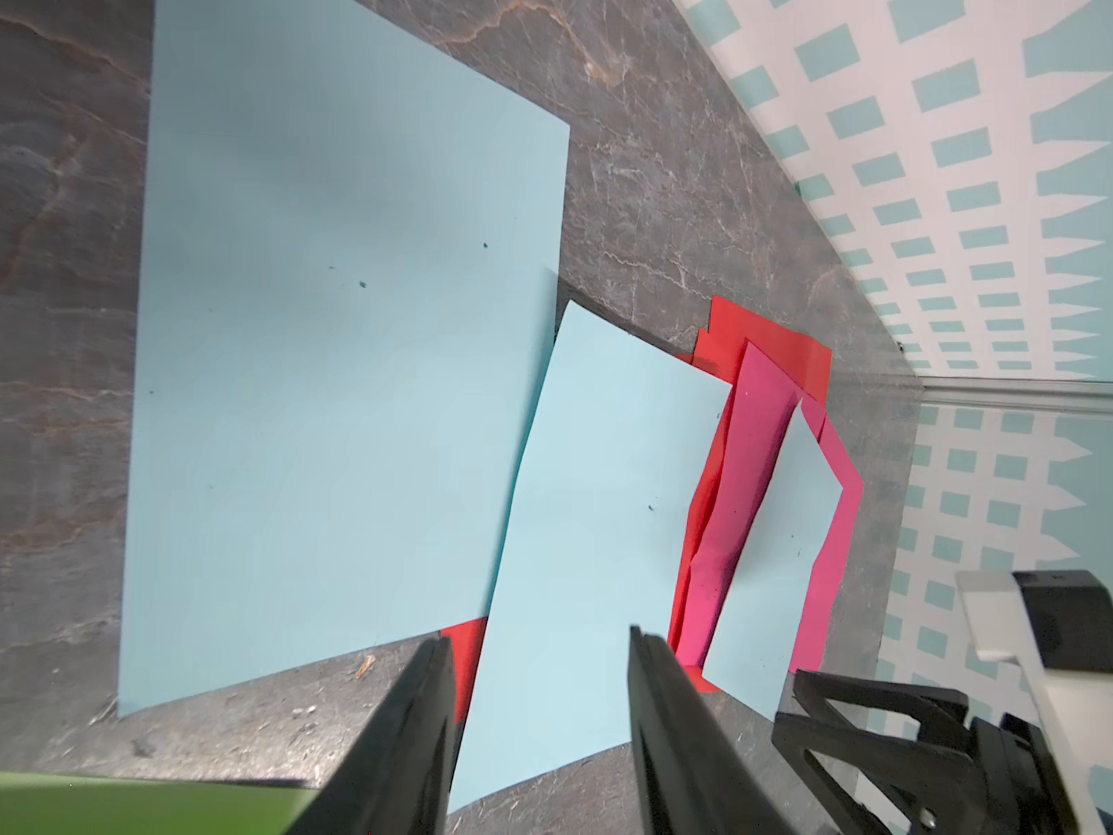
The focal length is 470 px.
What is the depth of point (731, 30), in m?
0.301
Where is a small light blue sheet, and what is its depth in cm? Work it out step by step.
Position in the image: (747, 662)
Edge pixels: (737, 698), (814, 438)
Apparent span = √((814 - 737)² + (698 - 438)²) = 271 px
Real span ≈ 21.2 cm
Distance from the camera = focal length × real span / apparent span = 470 × 21.2 / 271 = 36.8 cm
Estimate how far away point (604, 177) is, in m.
0.232
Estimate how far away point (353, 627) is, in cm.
16.8
